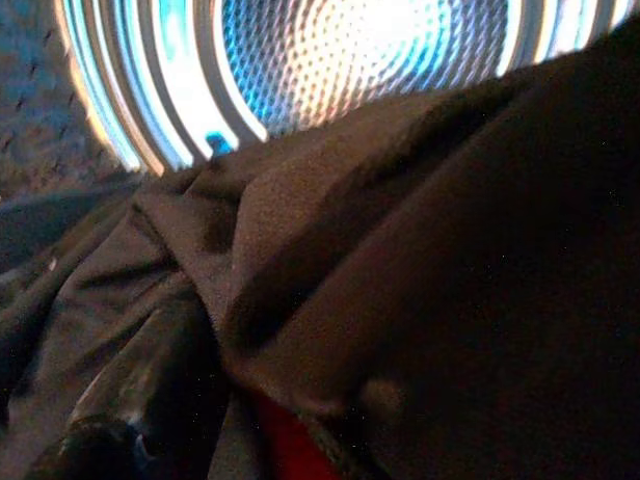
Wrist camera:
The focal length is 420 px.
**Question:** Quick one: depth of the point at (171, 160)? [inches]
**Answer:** Approx. 20 inches.

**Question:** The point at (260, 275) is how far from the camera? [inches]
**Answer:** Approx. 3 inches.

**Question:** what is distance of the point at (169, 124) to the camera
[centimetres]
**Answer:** Approx. 49 centimetres.

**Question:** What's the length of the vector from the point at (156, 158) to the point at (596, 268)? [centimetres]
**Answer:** Approx. 50 centimetres.

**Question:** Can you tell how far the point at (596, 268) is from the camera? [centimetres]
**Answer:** Approx. 6 centimetres.

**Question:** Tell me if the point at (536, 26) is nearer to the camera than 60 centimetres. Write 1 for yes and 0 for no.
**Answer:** 1

